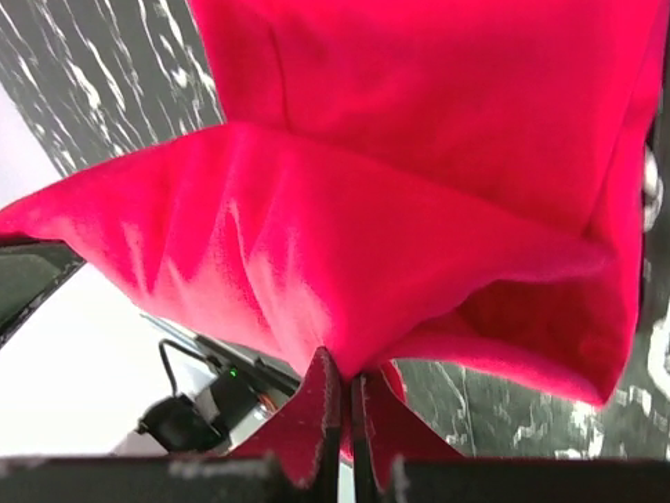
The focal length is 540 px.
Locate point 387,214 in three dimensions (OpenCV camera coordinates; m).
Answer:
(0.017, -0.011, 0.172)

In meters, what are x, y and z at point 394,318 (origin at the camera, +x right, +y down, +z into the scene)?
(0.016, 0.018, 0.142)

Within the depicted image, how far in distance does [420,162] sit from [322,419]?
159 millimetres

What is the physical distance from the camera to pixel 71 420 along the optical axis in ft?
2.778

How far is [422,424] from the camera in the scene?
0.089 meters

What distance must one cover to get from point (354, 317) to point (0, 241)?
6.68 inches

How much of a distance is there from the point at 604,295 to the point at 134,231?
0.181 meters

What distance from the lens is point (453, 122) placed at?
0.699ft

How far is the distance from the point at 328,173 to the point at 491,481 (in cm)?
15.6

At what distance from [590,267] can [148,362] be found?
858 mm

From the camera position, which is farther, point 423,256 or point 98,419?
point 98,419

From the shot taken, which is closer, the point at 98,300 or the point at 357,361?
the point at 357,361

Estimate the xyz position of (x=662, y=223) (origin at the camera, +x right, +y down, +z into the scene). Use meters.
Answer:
(0.121, -0.011, 0.196)

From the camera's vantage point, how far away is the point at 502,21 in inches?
7.12

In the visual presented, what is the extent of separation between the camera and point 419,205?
0.177 meters

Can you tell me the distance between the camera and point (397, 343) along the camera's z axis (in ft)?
0.461

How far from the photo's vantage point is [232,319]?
0.188 metres

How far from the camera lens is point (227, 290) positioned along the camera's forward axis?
183 millimetres

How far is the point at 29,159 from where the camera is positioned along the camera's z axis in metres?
0.707

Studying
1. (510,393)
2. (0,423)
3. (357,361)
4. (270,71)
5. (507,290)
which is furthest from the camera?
(0,423)

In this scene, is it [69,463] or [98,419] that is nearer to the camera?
[69,463]

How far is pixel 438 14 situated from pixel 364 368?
0.133 meters

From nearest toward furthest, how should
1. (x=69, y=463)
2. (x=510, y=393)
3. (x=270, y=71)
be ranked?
1. (x=69, y=463)
2. (x=270, y=71)
3. (x=510, y=393)
